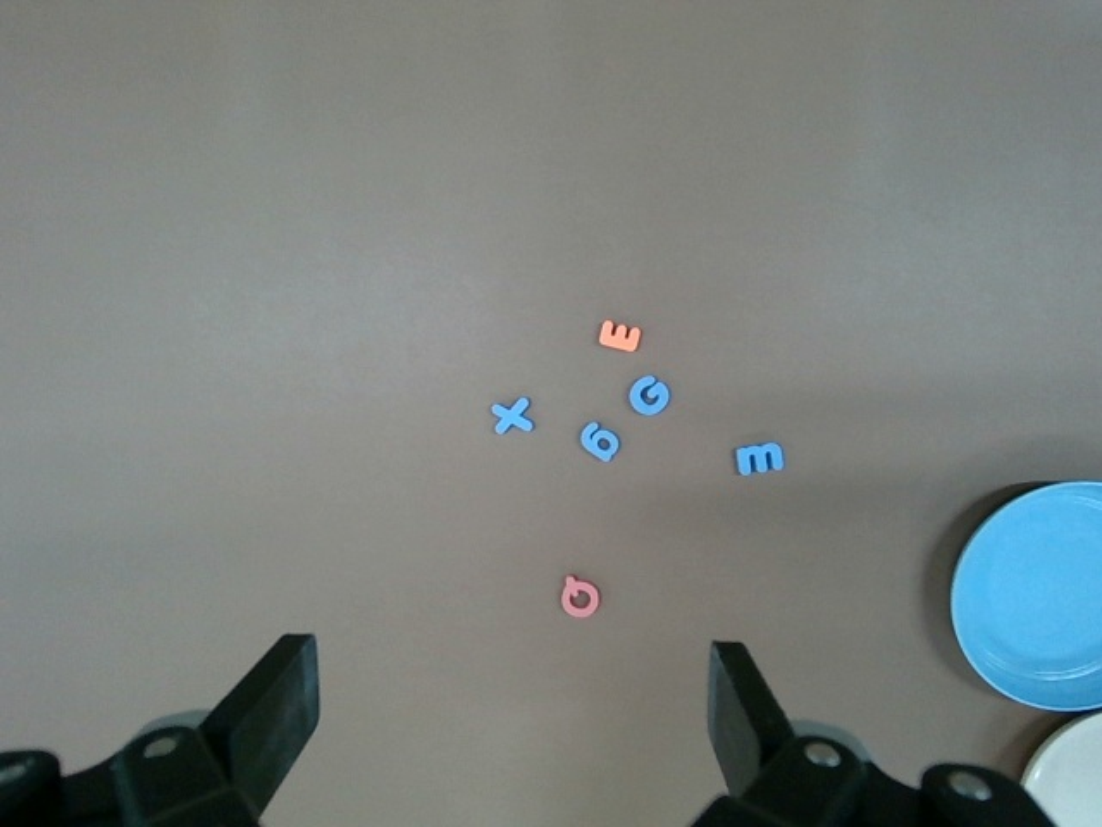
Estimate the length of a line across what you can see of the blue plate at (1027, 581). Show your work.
True span ≈ 17.9 cm
Edge pixels: (1026, 495), (1026, 703)
Span in the image = 703 - 495 = 208 px
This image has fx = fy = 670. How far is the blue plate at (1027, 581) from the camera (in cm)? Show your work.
Distance = focal length × true span / span in the image = 670 × 17.9 / 208 = 57.7 cm
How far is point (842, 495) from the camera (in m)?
0.577
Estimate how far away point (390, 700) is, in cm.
61.3
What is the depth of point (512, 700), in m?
0.608
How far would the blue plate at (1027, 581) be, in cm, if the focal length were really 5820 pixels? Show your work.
Distance = focal length × true span / span in the image = 5820 × 17.9 / 208 = 500.9 cm
